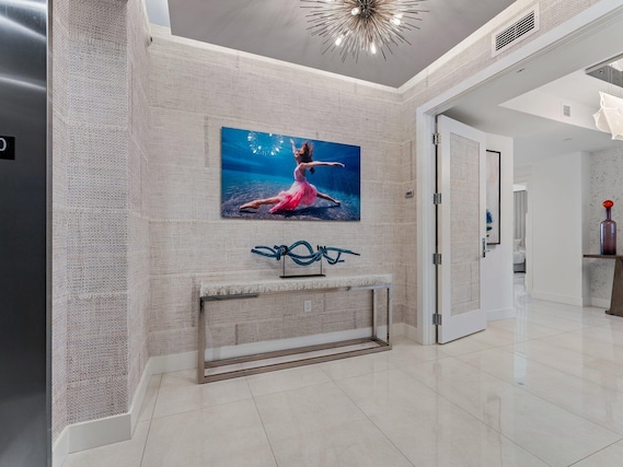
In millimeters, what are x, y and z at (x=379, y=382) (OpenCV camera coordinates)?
(530, 1153, 2327)

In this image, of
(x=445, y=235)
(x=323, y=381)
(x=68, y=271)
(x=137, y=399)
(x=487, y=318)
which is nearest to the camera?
(x=68, y=271)

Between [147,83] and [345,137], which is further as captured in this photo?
[345,137]

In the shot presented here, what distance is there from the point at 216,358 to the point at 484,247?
3.14m

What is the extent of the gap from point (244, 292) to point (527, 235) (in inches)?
221

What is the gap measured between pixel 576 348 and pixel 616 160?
3.52 m

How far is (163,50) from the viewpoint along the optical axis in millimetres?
2570

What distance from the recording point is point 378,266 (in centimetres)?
329

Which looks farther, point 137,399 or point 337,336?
point 337,336

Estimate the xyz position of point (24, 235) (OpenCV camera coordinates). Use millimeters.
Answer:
(-1172, 10, 1310)

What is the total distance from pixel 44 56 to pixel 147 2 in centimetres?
137

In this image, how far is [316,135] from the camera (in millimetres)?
3044

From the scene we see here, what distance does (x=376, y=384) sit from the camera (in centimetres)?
229

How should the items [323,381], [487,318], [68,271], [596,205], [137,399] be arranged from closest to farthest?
[68,271], [137,399], [323,381], [487,318], [596,205]

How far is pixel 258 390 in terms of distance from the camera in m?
2.23

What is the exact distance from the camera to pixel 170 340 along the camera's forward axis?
2.59 m

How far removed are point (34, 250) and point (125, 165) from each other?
0.63 m

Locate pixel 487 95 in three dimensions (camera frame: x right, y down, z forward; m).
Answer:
(1.61, -1.25, 2.69)

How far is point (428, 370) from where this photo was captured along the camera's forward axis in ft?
8.25

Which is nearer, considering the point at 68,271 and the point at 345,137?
the point at 68,271

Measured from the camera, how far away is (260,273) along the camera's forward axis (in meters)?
2.82

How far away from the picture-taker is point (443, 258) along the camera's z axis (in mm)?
3063

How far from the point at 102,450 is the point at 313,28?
3.06m
